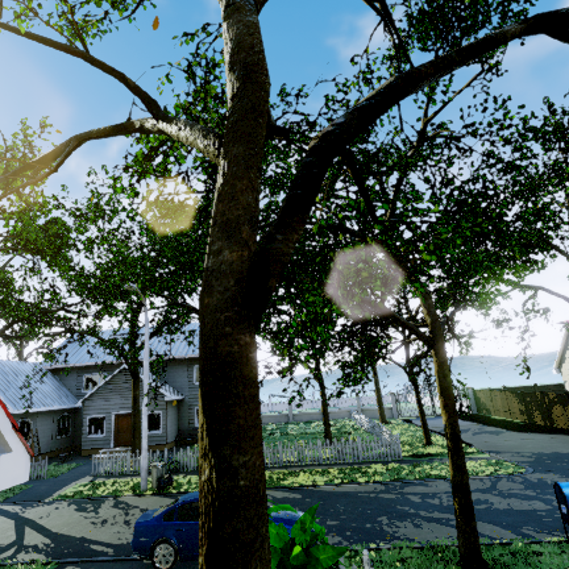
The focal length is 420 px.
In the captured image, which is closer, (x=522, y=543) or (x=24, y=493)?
(x=522, y=543)

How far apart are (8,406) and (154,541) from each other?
19438mm

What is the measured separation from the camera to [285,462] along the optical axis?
2262cm

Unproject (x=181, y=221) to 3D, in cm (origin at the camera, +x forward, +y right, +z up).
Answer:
(799, -205, 126)

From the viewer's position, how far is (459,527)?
32.7 feet

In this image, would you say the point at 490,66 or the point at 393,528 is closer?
the point at 490,66

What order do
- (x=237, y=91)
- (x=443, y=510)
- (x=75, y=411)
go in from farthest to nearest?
(x=75, y=411) → (x=443, y=510) → (x=237, y=91)

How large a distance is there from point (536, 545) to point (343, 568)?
6376mm

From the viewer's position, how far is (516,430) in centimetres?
3092

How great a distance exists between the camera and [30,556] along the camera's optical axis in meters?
12.2

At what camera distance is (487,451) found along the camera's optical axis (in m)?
24.0

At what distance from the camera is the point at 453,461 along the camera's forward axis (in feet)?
33.4

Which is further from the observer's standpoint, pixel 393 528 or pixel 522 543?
pixel 393 528

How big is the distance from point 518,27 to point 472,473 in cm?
1921

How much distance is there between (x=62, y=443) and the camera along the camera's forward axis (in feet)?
102

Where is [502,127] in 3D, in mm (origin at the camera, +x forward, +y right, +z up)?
(8550, 4350, 3227)

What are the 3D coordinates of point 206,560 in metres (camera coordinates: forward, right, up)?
(2.66, -0.48, -1.60)

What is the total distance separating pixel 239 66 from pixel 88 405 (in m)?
31.7

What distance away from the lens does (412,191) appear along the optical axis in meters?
5.55

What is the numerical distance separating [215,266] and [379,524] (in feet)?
42.3

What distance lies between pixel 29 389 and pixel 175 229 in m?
26.5

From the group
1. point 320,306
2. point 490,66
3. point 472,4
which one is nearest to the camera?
point 320,306

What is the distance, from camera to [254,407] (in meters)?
2.82
